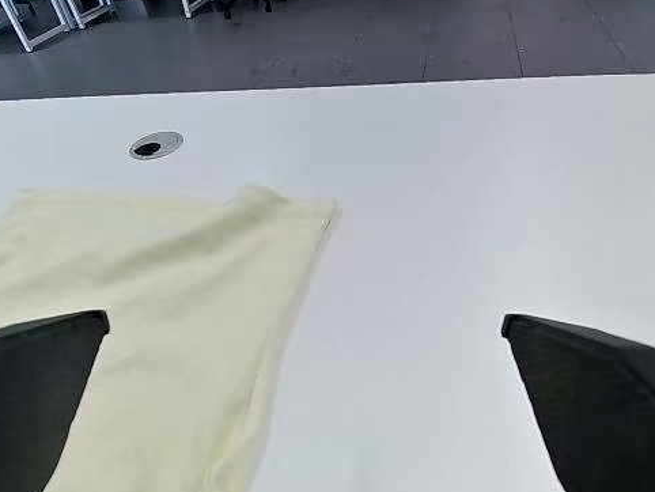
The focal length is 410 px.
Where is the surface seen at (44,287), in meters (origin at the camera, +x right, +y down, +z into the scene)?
(-0.214, 0.031, 0.302)

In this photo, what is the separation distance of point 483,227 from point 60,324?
0.279m

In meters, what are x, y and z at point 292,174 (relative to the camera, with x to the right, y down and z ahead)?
(-0.032, -0.064, 0.385)

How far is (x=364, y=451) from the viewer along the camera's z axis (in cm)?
18.6

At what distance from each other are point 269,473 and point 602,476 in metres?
0.154

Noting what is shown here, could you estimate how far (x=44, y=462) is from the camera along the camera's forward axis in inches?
2.70

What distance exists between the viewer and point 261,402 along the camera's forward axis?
0.211 m

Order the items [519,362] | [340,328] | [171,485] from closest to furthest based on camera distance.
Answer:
[519,362] < [171,485] < [340,328]

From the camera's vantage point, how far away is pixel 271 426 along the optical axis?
0.200 m

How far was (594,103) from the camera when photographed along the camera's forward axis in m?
0.420

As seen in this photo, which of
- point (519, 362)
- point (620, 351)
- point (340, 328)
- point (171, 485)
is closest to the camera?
point (620, 351)

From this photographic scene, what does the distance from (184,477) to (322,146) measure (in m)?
0.319

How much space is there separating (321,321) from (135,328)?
0.402 ft

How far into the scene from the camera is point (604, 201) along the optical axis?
0.311m

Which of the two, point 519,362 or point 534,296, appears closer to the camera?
point 519,362

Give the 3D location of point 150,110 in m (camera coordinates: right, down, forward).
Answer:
(-0.225, -0.170, 0.538)

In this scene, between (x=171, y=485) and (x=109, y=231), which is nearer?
(x=171, y=485)

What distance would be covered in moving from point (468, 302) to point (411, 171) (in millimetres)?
152

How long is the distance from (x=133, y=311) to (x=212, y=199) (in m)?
0.133

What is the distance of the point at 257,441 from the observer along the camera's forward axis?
0.640ft

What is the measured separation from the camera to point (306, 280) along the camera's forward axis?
0.918 ft

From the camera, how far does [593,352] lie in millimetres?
69

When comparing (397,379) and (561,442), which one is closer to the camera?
(561,442)
